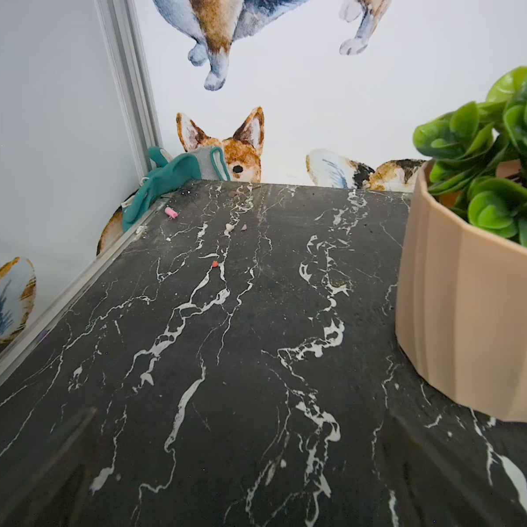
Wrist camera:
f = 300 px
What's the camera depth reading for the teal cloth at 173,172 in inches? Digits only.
18.5

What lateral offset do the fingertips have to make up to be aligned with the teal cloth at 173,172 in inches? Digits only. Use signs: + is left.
+4.5

